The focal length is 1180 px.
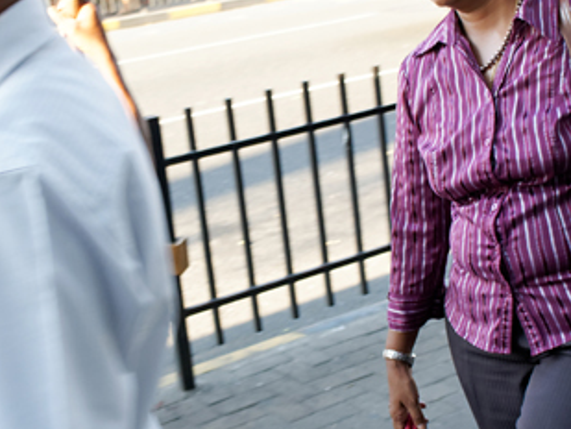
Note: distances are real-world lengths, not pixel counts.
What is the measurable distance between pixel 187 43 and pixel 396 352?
14.6m

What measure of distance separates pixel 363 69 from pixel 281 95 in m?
1.37

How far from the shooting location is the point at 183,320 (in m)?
4.84

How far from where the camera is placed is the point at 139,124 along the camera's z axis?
4.00 meters

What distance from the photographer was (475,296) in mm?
2419

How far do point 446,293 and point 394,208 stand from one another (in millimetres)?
220

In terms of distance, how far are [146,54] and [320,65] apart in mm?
3780

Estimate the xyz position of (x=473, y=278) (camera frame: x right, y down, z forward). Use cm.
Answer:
(39, 13, 242)

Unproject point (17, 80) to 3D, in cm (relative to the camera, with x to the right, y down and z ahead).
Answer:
(-29, -14, 125)

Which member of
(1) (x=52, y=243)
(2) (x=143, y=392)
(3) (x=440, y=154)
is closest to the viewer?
(1) (x=52, y=243)

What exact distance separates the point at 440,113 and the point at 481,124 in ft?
0.43

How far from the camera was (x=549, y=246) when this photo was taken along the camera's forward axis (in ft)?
7.49

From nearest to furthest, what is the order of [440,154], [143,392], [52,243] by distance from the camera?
1. [52,243]
2. [143,392]
3. [440,154]

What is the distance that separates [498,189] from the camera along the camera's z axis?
234 cm

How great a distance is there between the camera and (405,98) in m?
2.58

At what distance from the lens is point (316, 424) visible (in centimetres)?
446

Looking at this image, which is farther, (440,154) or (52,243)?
(440,154)

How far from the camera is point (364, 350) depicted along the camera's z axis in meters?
5.18

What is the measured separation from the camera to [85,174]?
3.94 feet

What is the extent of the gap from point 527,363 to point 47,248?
4.74 ft

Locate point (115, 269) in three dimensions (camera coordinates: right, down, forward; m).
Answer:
(-0.17, 0.06, 1.21)

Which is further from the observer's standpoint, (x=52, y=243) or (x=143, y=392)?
(x=143, y=392)
